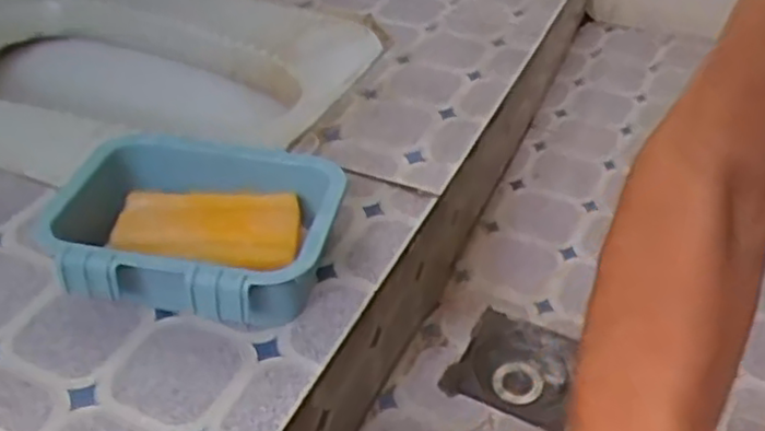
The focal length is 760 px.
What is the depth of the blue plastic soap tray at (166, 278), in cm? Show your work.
Edges: (51, 199), (322, 254)
Actual size ≈ 18.3 cm
Size in pixels = √((322 − 51)² + (254 − 199)²) = 277 px
Distance from the camera = focal length × actual size ÷ size in pixels = 760 × 18.3 ÷ 277 = 50.2 cm
